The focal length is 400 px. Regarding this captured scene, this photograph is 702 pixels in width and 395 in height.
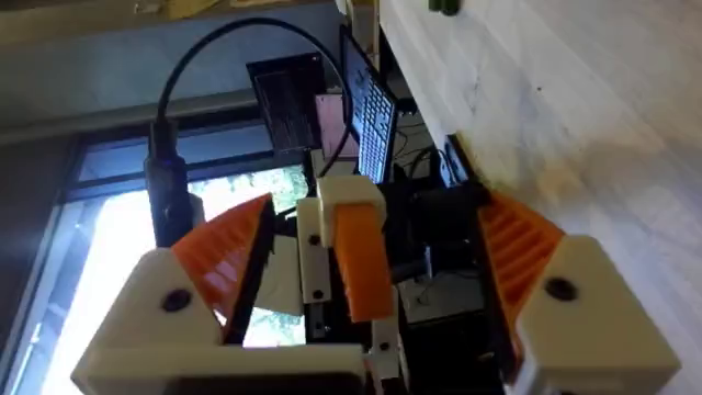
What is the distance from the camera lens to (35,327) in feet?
9.580

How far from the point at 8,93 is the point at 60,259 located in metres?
1.444

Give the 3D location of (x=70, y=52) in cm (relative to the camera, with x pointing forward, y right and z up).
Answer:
(309.7, -220.4, 108.3)

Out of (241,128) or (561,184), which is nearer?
(561,184)

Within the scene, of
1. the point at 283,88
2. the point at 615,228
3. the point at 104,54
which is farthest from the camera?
the point at 104,54

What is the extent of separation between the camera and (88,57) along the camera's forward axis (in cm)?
314.7

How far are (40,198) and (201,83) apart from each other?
158.8cm

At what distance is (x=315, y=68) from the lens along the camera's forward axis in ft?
6.366

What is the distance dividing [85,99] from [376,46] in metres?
3.166

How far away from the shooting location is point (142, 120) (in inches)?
140.02

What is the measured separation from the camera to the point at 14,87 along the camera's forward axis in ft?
10.695

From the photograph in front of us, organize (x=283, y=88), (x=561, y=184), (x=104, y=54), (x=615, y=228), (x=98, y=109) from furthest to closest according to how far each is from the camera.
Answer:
(x=98, y=109), (x=104, y=54), (x=283, y=88), (x=561, y=184), (x=615, y=228)

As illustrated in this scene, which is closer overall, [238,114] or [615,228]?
[615,228]

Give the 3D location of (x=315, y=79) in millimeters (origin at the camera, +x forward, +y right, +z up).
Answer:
(1971, -198, 553)

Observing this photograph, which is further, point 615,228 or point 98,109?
point 98,109

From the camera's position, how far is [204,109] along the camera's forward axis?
11.754ft

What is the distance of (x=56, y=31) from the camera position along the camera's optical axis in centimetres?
303.8

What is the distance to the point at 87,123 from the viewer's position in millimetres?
3552

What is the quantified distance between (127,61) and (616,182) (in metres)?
3.737

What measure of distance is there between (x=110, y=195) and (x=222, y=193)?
3.039ft

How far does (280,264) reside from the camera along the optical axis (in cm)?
29.0

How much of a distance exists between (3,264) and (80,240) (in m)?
0.499

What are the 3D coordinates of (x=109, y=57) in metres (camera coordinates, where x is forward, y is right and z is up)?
(3.169, -1.951, 1.064)
